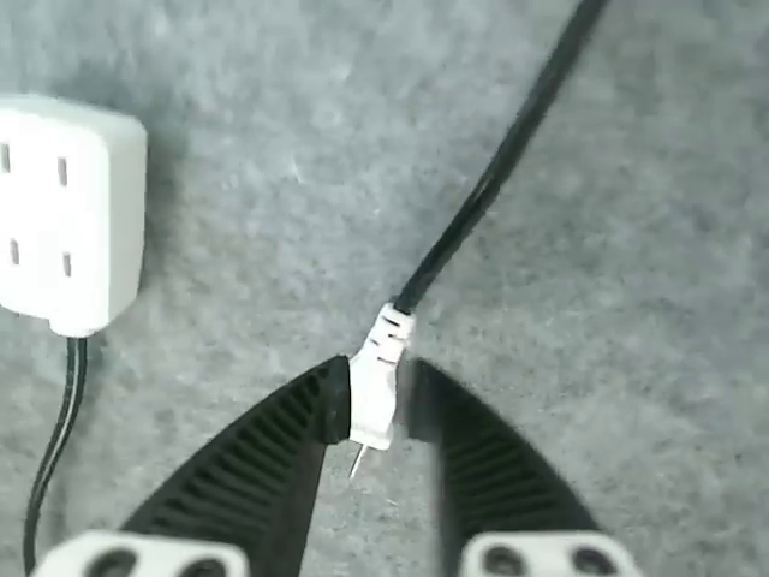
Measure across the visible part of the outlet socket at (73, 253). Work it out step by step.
Actual size ≈ 5.7 cm
Opposite edges: (73, 102), (73, 337)
Size in pixels = 337 − 102 = 235 px
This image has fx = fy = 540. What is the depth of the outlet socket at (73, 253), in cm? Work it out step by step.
Distance from the camera = focal length × actual size ÷ size in pixels = 540 × 5.7 ÷ 235 = 13.1 cm
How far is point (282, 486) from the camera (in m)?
0.089
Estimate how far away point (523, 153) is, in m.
0.138
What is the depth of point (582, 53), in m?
0.129
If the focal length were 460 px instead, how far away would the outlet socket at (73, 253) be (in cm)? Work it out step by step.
Distance from the camera = focal length × actual size ÷ size in pixels = 460 × 5.7 ÷ 235 = 11.2 cm
